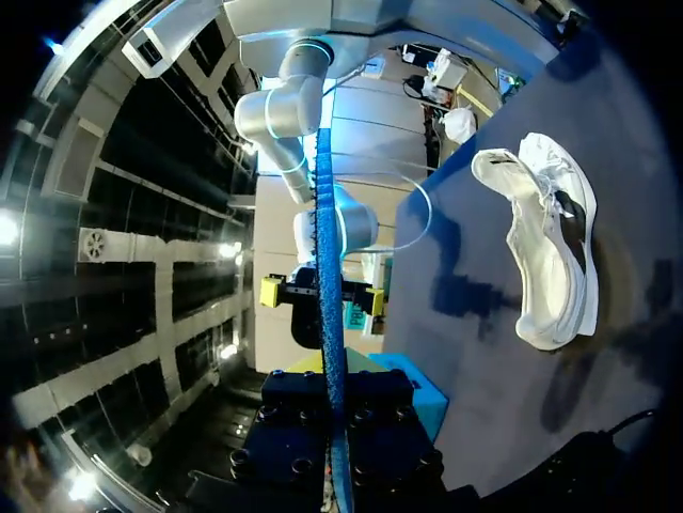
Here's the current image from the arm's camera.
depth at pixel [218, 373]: 222.6 inches.
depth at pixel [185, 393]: 162.8 inches.
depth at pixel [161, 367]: 138.3 inches.
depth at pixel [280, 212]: 86.7 inches.
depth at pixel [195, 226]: 181.0 inches.
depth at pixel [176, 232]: 158.0 inches.
